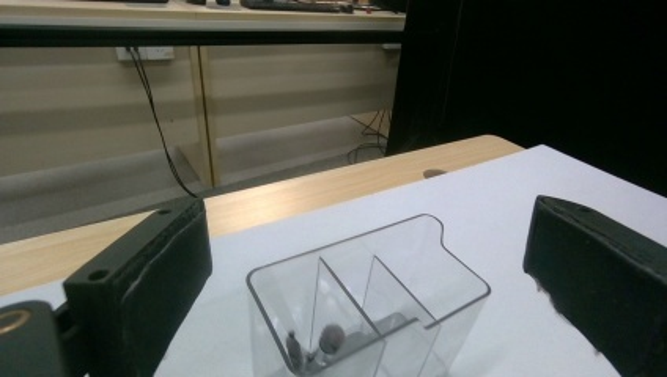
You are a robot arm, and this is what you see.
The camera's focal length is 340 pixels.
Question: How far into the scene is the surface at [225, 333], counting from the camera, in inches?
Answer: 9.8

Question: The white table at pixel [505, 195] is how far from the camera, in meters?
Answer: 0.457

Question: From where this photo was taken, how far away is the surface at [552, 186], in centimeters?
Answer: 49.2

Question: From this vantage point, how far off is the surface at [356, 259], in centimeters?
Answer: 20.6

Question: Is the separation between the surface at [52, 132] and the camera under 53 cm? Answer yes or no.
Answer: No

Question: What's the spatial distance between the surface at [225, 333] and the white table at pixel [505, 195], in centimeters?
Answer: 38.6

